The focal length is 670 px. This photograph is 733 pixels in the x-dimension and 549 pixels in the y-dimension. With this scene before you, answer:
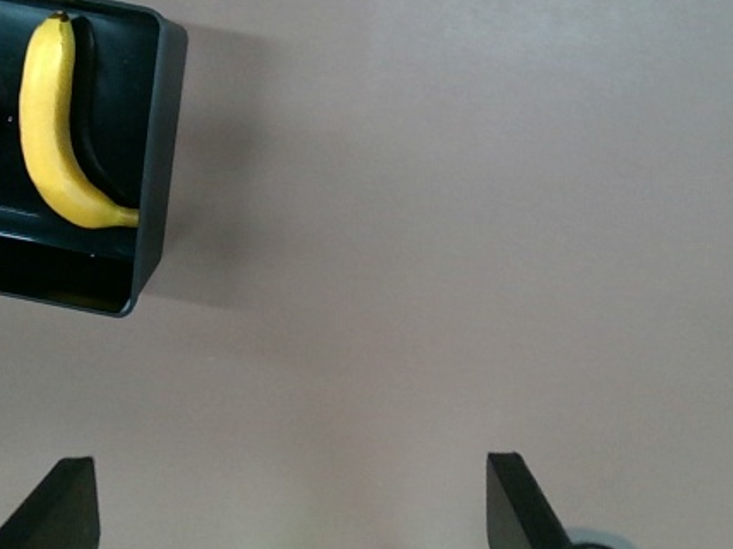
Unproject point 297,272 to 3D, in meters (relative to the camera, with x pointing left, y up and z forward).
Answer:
(0.065, 0.002, 0.614)

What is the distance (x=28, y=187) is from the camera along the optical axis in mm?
591

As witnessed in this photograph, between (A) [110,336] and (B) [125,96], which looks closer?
(B) [125,96]

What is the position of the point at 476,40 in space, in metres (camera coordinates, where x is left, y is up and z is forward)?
(-0.092, 0.196, 0.545)

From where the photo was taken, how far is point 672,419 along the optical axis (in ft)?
2.153

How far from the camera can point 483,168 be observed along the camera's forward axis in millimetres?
580

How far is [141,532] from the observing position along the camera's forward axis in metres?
0.711

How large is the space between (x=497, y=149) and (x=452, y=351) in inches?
7.63

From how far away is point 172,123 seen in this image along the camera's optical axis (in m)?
0.548

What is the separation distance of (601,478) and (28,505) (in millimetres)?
646

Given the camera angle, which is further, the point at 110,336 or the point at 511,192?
the point at 110,336

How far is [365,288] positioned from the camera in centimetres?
61.8

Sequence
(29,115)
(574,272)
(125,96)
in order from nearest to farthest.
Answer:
(29,115)
(125,96)
(574,272)

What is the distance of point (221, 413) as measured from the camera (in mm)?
662

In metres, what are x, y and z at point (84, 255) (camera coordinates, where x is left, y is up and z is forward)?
(0.264, 0.018, 0.609)

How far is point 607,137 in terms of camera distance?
22.45 inches

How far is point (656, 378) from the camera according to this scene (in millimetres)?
642

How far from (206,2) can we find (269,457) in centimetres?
43.8

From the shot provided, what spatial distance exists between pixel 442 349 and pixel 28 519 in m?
0.532

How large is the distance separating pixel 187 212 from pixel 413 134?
216 mm

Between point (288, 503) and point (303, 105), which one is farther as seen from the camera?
point (288, 503)

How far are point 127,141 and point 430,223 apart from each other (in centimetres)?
28.1

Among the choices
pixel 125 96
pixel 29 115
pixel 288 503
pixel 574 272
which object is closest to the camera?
pixel 29 115
